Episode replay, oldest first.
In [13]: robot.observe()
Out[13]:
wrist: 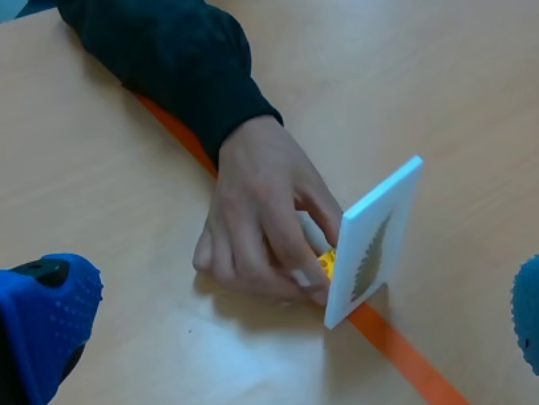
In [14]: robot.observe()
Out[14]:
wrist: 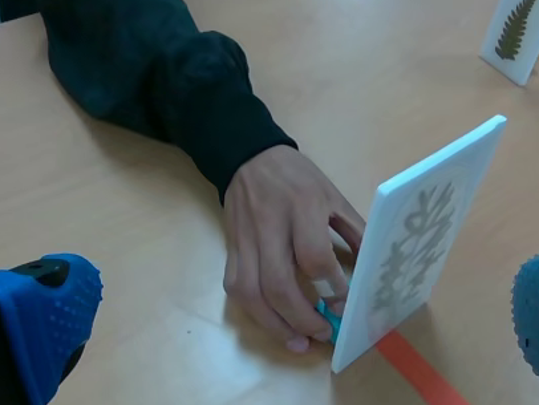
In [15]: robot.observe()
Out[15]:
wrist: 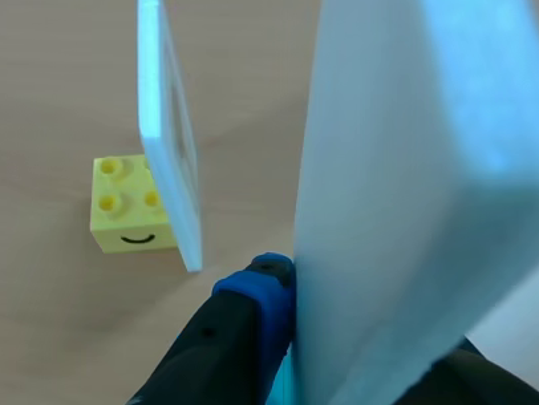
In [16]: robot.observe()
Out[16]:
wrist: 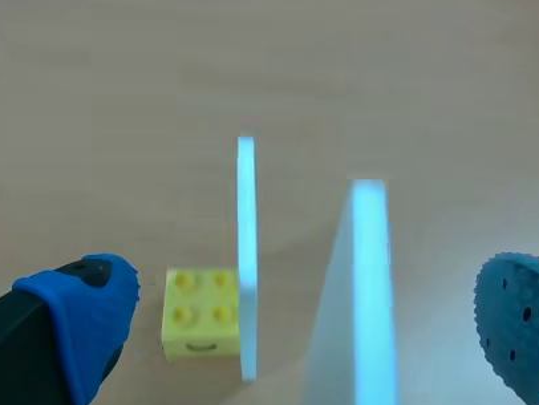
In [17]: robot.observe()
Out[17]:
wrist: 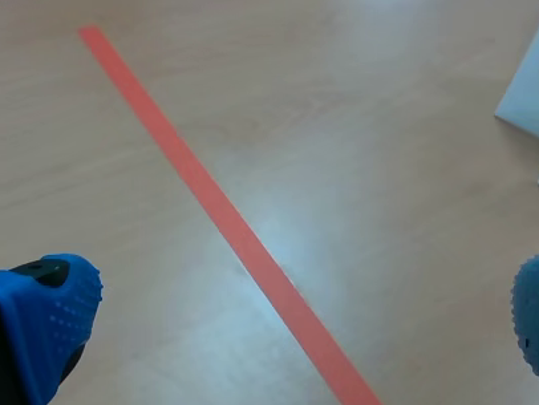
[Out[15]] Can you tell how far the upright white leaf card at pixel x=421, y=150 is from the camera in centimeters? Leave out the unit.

5.1

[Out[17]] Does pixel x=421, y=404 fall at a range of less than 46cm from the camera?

yes

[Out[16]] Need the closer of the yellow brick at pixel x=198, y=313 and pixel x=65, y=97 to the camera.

yellow brick at pixel x=198, y=313

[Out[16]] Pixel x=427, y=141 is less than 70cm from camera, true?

yes

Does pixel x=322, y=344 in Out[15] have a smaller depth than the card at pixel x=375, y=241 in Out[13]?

yes

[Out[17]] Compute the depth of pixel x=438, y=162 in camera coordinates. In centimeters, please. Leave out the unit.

41.0

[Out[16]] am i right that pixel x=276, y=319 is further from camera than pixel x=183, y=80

no

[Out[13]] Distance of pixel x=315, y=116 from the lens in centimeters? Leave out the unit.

47.6

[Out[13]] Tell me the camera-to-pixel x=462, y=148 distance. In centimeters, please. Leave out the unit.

45.5

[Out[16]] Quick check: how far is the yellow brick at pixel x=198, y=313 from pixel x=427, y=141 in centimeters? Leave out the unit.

17.1

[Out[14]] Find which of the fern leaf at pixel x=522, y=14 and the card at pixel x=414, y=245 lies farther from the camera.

fern leaf

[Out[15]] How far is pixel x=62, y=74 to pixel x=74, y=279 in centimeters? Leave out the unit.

10.4

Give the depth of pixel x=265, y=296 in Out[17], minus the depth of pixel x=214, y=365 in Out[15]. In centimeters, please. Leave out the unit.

23.7

